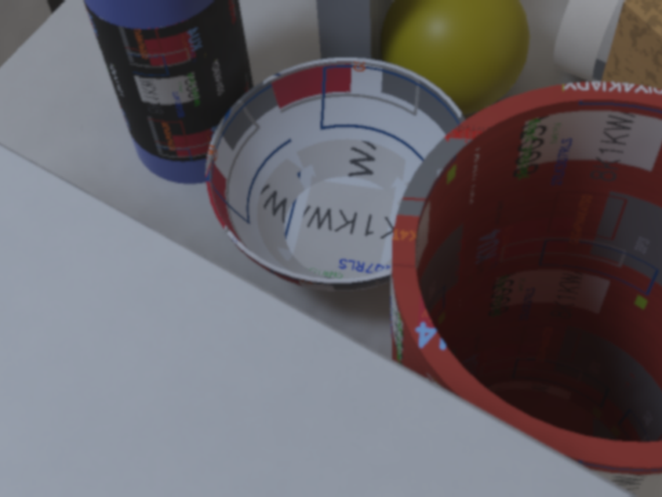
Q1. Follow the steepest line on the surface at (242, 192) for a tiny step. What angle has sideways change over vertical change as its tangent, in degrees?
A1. 30

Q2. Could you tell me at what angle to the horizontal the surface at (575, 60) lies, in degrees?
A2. 82

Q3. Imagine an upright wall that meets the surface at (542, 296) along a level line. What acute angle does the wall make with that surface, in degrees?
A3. 2

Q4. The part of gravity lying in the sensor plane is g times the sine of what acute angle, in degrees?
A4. 30

